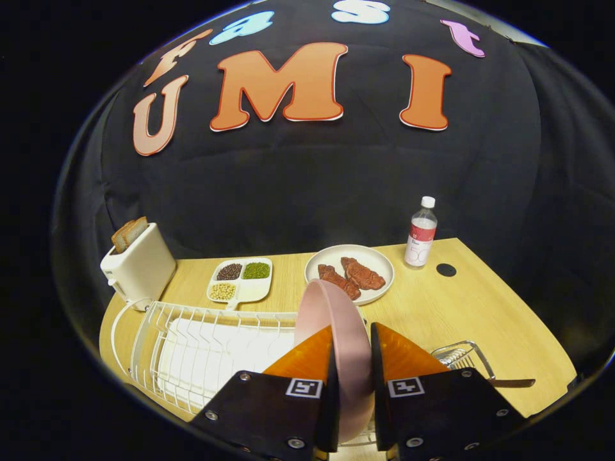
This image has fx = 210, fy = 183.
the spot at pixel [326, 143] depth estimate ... 466 mm.
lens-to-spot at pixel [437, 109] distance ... 382 mm.
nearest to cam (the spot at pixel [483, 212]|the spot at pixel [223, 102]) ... The spot at pixel [223, 102].
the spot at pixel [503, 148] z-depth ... 394 mm.
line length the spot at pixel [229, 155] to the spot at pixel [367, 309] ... 516 mm.
